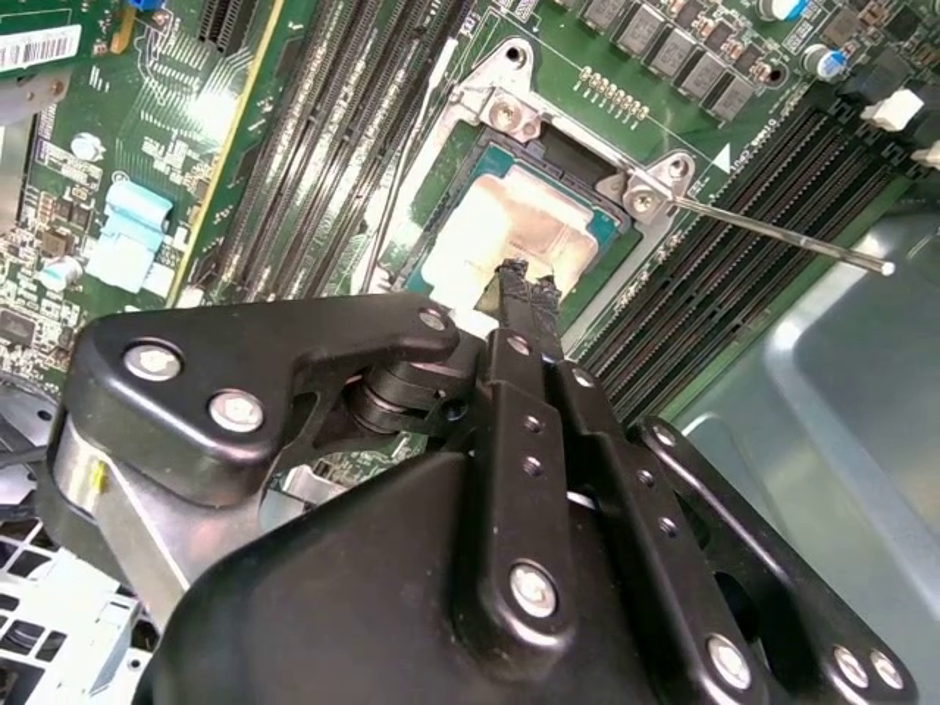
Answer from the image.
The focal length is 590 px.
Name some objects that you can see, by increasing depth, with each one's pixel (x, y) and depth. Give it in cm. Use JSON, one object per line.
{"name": "green circuit board", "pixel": [273, 153], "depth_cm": 16.4}
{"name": "green motherboard", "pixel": [168, 153], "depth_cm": 16.7}
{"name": "white plastic grid", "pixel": [66, 626], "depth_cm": 22.4}

